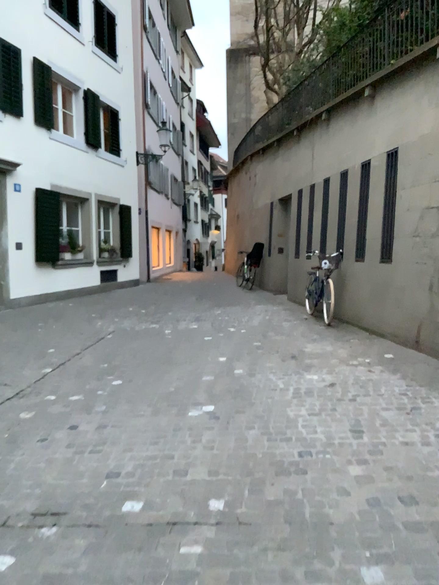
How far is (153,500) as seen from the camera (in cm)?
259

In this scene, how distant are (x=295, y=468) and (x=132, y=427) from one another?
4.43 feet

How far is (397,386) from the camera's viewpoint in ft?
14.6

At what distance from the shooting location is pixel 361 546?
2.14 metres

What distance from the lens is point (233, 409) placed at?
4020 millimetres

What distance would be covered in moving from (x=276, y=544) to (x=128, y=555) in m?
0.65

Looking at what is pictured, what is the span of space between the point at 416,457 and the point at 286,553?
50.1 inches

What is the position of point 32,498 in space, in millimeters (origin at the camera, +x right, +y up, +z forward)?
(-1021, -1161, 2693)

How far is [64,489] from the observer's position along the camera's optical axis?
277 cm

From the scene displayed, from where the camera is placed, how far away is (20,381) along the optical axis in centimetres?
498

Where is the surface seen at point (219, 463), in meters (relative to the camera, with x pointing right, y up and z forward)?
(0.01, -1.08, 3.00)

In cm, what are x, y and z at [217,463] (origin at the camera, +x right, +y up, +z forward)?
(-1, -108, 300)

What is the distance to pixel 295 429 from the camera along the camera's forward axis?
350 cm

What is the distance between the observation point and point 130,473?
2.93 metres

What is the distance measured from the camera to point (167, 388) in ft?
15.3
